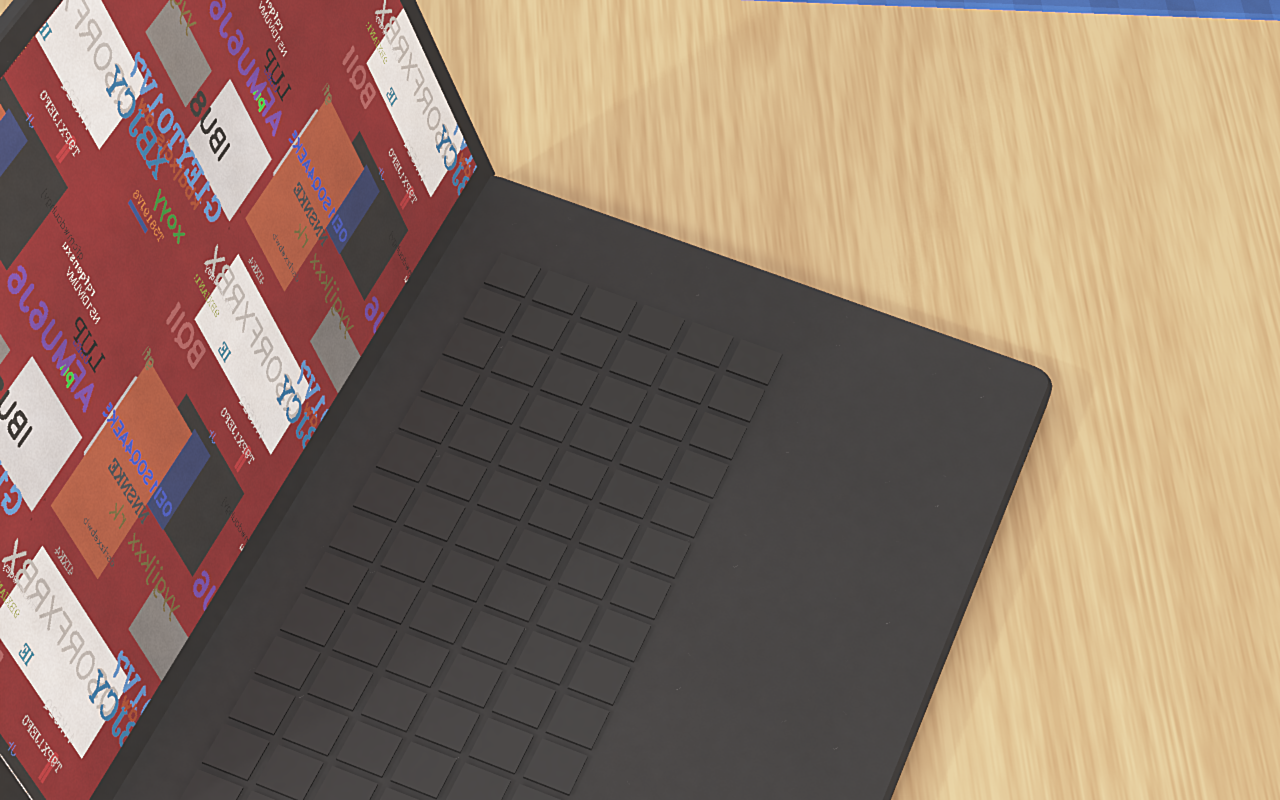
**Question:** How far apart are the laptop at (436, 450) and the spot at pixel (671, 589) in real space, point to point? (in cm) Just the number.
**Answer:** 9.8

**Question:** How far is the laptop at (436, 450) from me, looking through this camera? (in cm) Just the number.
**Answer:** 103.5

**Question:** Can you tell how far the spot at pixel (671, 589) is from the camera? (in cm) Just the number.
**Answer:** 100.7

